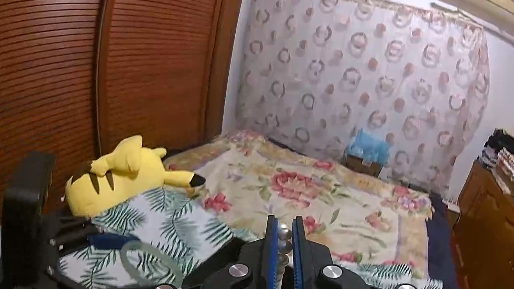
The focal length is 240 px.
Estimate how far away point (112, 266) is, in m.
0.303
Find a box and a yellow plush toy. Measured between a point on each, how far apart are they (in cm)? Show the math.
Box: at (371, 168), depth ~ 185.3 cm
Yellow plush toy: at (133, 168), depth ~ 68.4 cm
Gap in the image plane ~ 120.0 cm
Depth gap = 185.3 - 68.4 = 116.9 cm
Straight-line distance = sqrt(gap in the image plane**2 + depth gap**2) = sqrt(120.0**2 + 116.9**2) = 167.5 cm
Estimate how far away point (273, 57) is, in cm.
210.2
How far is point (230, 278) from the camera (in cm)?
7.5
